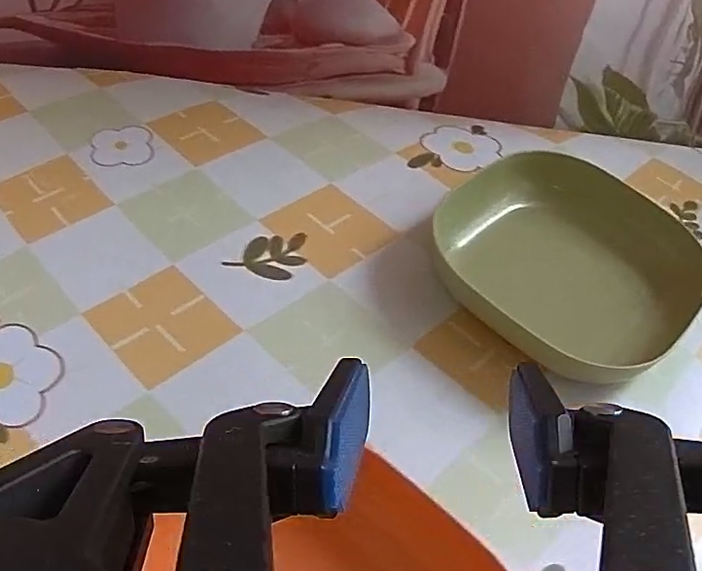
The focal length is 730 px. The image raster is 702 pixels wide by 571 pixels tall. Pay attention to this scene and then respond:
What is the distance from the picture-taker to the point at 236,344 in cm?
33.6

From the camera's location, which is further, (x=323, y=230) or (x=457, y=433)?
(x=323, y=230)

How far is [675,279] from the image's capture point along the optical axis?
0.385 metres

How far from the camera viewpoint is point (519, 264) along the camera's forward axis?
390 millimetres

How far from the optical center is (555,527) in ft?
0.962

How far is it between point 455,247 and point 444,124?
0.141 metres

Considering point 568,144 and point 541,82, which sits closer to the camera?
point 568,144

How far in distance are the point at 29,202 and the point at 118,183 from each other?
53mm

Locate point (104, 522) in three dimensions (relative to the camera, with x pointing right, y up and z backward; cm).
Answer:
(-2.8, -2.7, -7.6)

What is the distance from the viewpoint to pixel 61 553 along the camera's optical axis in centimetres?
6.7

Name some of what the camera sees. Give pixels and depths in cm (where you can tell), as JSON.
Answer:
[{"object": "orange plate", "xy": [410, 520]}, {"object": "table", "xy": [80, 229], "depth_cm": 36.7}]

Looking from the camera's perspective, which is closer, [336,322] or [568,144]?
[336,322]

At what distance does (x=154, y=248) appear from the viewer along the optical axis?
1.207 ft

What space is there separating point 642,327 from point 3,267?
33.7 cm

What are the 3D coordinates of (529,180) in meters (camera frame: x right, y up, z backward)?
(0.105, 0.062, -0.419)

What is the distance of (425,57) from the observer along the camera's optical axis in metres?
0.582

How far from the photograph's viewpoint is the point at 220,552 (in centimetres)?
7.1

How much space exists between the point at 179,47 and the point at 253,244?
234mm
